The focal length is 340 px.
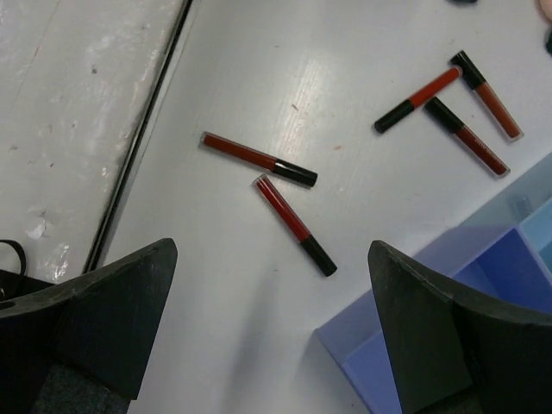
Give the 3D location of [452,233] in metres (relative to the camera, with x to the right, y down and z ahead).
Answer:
(0.154, 0.026, 0.308)

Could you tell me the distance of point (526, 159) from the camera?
1.111 ft

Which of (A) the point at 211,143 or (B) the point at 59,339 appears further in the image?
(A) the point at 211,143

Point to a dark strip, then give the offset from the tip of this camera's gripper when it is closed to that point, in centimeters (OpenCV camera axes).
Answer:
[142,129], offset (-11.2, -8.2, 13.3)

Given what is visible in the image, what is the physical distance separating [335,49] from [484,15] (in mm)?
166

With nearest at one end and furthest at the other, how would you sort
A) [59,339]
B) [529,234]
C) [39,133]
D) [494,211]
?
[59,339] < [39,133] < [494,211] < [529,234]

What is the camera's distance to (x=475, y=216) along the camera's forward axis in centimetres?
31.7

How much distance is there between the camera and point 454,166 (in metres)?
0.326

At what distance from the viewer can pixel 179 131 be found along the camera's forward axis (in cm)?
28.8

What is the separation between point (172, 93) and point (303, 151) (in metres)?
0.124

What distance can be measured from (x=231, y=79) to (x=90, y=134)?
126 millimetres

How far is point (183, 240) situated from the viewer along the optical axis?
282 millimetres

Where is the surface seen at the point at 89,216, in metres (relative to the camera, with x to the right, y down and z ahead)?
(-0.155, 0.010, 0.268)

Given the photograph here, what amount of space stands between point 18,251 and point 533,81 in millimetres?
498

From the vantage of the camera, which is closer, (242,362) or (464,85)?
(242,362)

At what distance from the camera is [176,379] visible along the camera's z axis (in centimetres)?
27.3

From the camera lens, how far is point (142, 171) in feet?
0.922

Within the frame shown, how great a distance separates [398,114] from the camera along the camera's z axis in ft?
1.015
